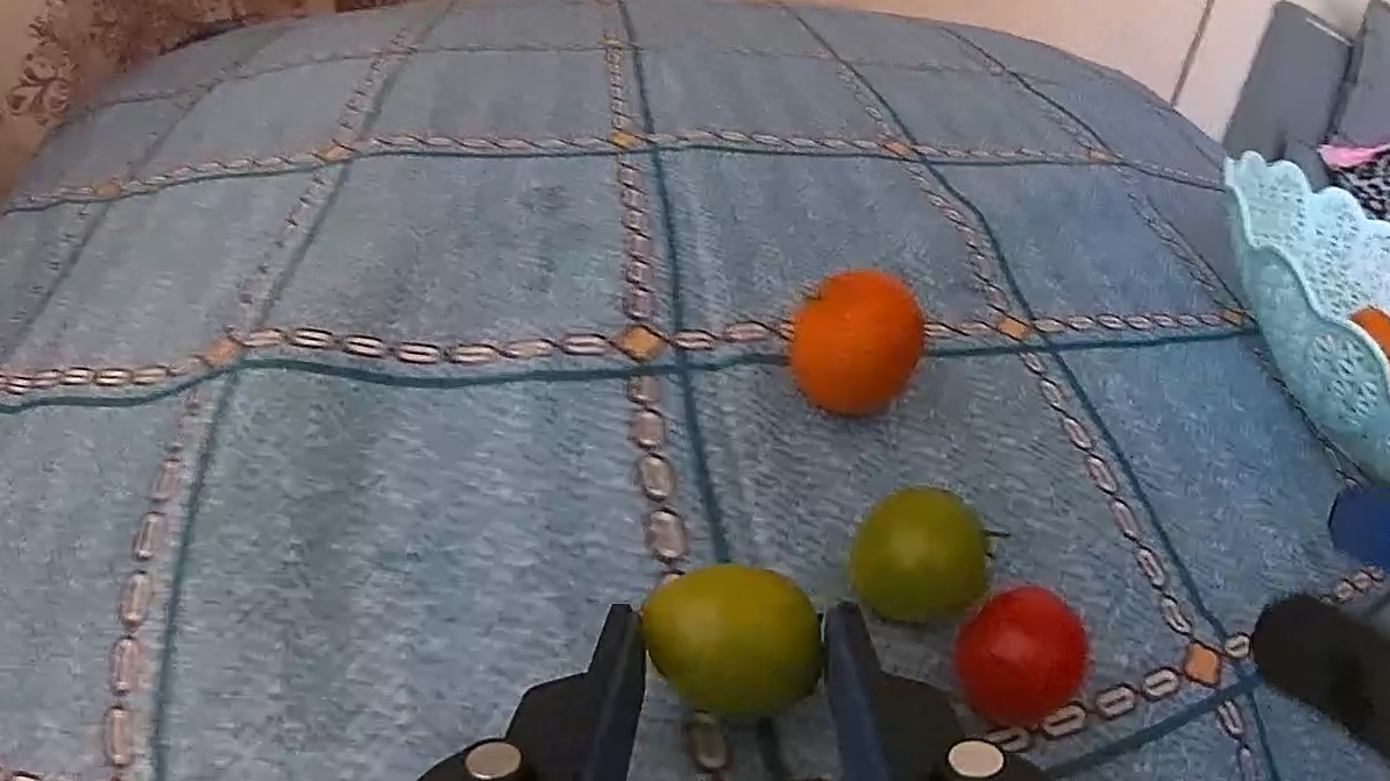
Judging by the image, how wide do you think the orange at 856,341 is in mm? It measures about 35 millimetres.
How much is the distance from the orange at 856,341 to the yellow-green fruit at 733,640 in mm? I get 87 millimetres.
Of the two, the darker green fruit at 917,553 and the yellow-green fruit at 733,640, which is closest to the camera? The nearer one is the yellow-green fruit.
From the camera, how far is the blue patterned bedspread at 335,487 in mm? Around 153 millimetres.
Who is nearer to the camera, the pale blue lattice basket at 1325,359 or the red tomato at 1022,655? The red tomato is closest.
